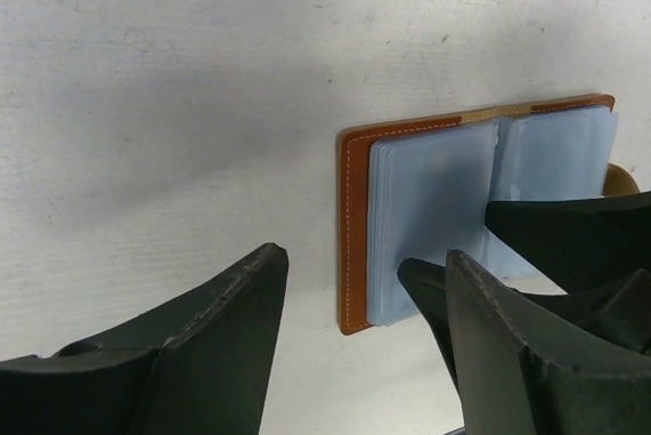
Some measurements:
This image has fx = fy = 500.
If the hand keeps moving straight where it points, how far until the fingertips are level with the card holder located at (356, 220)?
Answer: roughly 48 millimeters
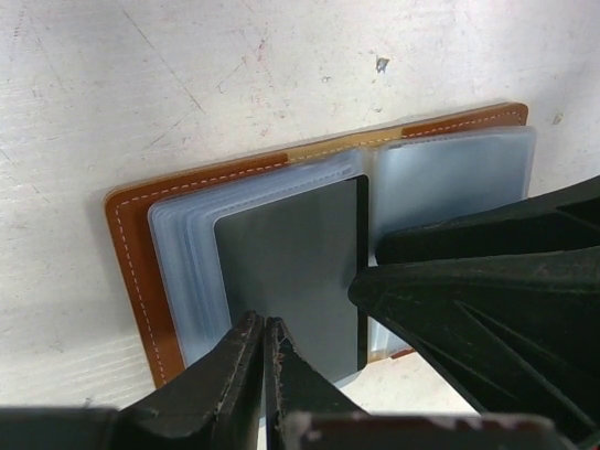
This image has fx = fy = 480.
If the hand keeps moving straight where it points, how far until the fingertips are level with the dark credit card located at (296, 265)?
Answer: roughly 21 millimeters
